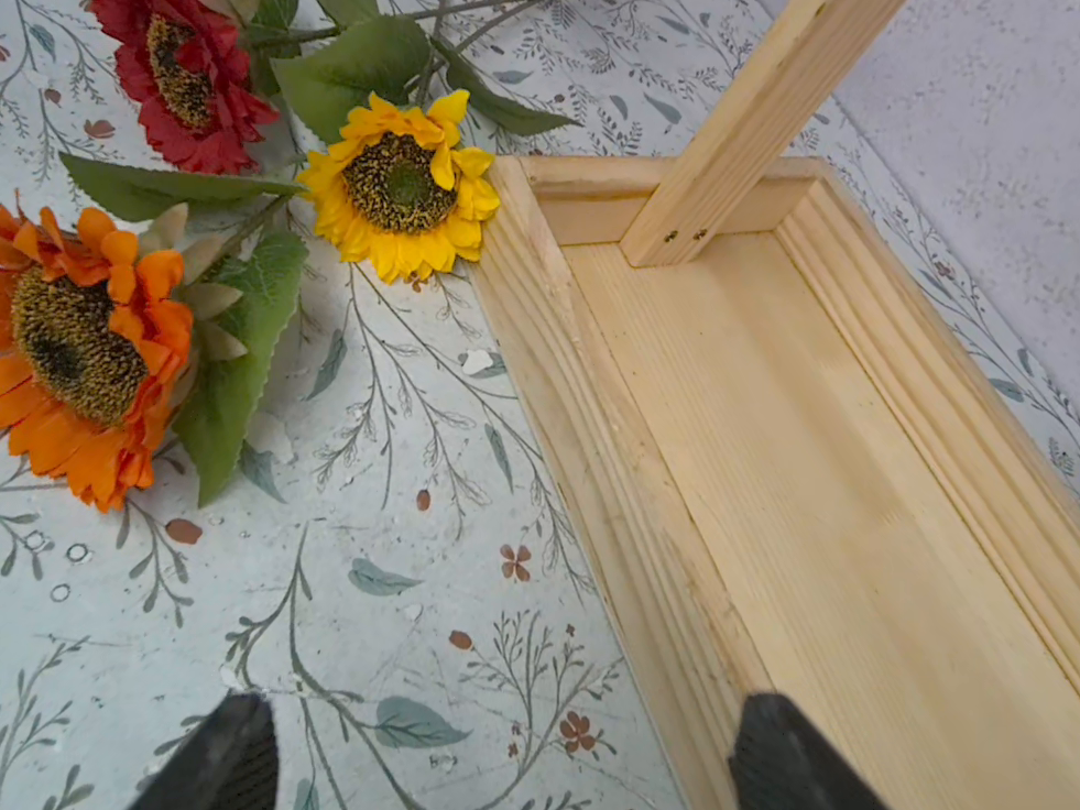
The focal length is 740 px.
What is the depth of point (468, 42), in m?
0.47
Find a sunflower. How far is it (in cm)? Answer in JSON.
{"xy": [406, 197], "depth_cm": 33.5}
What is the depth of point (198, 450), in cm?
25.7
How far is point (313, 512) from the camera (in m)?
0.27
